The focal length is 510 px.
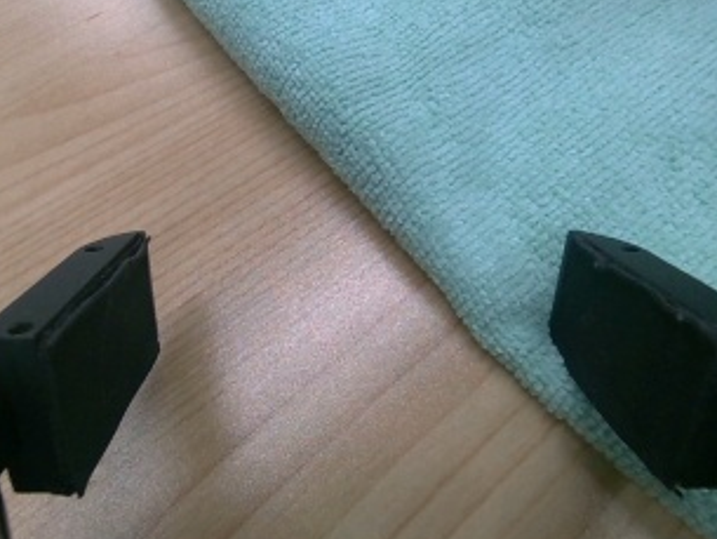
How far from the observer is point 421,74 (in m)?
0.11

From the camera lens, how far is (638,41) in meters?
0.12

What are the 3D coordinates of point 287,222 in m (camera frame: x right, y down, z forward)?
(-0.017, -0.011, 0.118)

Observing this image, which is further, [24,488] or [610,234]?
[610,234]

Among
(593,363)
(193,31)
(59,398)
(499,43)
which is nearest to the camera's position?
(59,398)

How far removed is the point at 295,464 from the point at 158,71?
0.354ft

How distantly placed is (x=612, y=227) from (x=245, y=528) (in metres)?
0.09

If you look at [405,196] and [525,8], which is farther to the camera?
[525,8]

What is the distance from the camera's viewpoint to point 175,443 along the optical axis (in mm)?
99

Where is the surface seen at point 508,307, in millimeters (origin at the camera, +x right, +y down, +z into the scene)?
(28, 7, 97)

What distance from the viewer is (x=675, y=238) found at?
101 mm

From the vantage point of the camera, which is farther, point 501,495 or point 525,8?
point 525,8

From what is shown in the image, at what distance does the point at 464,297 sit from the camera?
0.10m

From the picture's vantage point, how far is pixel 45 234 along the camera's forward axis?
4.56 inches

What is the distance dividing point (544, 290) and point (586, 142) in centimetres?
3.5

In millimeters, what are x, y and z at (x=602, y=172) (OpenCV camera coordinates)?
(49, -19, 106)

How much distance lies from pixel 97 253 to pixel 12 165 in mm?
64

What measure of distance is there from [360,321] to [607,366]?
0.05m

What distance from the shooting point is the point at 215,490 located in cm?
9.5

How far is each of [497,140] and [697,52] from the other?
0.05 meters

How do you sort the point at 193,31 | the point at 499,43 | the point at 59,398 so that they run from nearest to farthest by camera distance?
the point at 59,398
the point at 499,43
the point at 193,31

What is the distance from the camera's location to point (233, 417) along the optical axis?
10.1 cm

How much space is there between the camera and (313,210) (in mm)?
119
